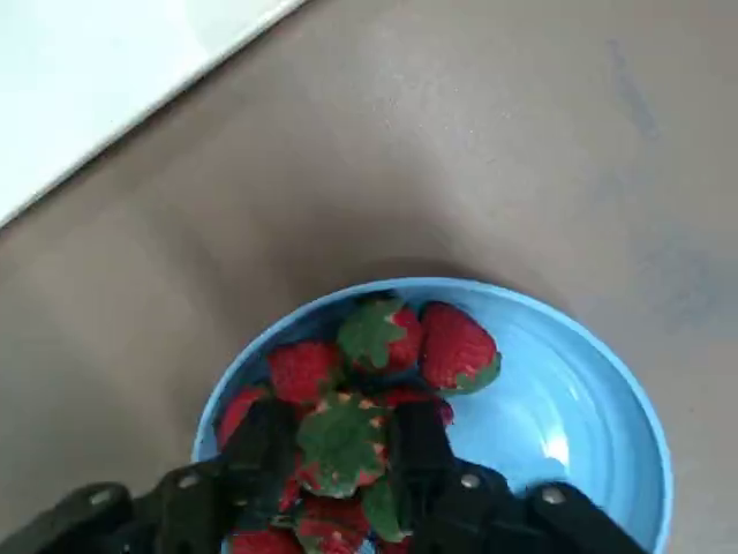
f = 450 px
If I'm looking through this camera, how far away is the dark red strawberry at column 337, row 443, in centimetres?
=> roughly 14.4cm
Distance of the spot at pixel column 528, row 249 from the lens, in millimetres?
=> roughly 184mm
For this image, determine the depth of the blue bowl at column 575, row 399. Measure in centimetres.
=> roughly 19.0cm
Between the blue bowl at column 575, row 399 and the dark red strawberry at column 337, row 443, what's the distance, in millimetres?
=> roughly 109mm
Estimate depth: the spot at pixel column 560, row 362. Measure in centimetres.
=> roughly 18.5cm
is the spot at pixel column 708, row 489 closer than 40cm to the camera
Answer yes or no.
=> yes
